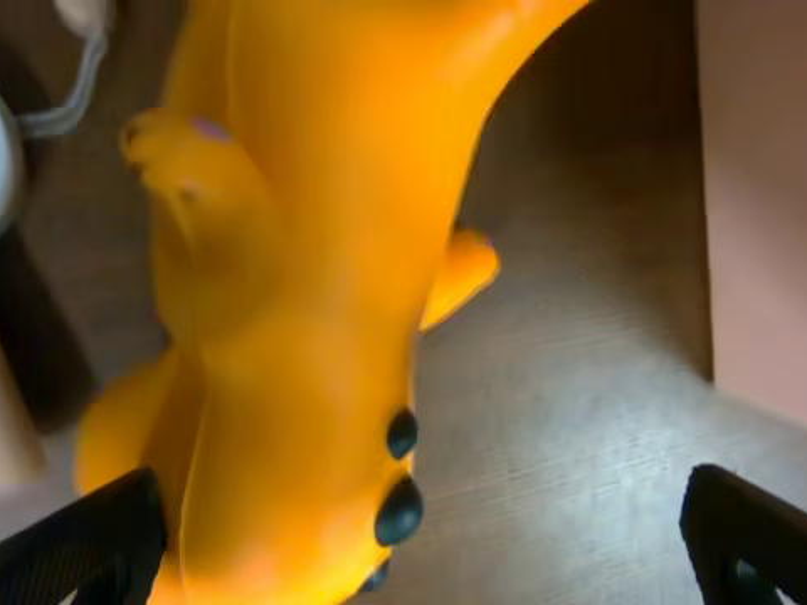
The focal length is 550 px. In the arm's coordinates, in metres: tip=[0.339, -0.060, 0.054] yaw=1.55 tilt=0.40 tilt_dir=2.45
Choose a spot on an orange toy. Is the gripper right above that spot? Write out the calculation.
Orange toy: at (301, 152)
Spot straight below the gripper: (413, 477)
Error right in the picture: about -0.019 m
Error up in the picture: about 0.059 m
Picture right, in the arm's axes = (cos(yaw), sin(yaw)) = (cos(1.55), sin(1.55)) = (0.021, 1.000)
Picture up, in the arm's axes = (-sin(yaw), cos(yaw)) = (-1.000, 0.021)
Move = error right * picture right + error up * picture up = -0.019 * (0.021, 1.000) + 0.059 * (-1.000, 0.021) = (-0.059, -0.018) m
Target = tip + move = (0.339, -0.060) + (-0.059, -0.018) = (0.280, -0.078) m
Length of the move = sqrt((-0.059)^2 + (-0.018)^2) = 0.062 m
Lined up (within 0.02 m)? 0.062 >= 0.02, so no
